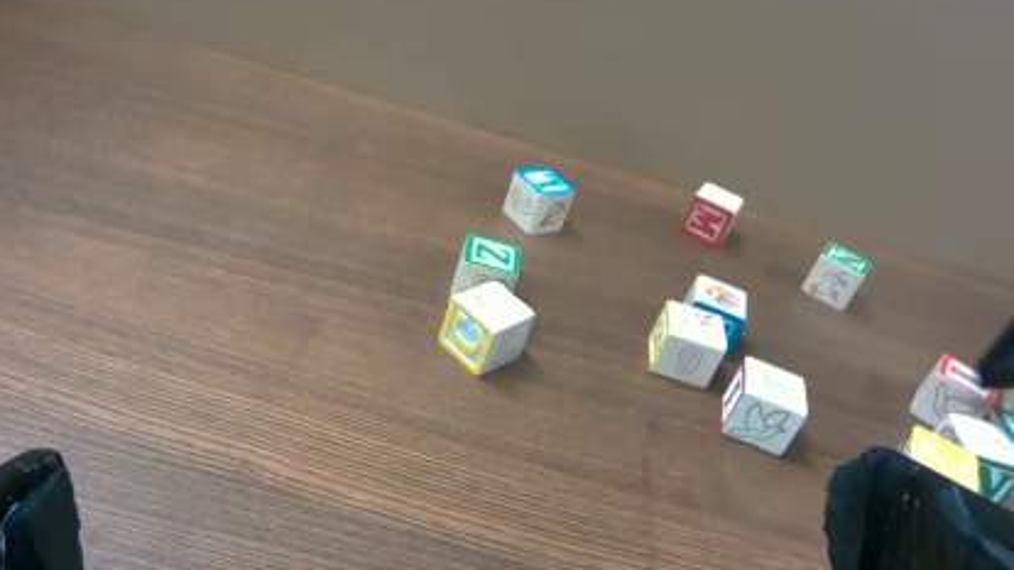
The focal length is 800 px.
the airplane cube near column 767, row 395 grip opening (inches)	1.4
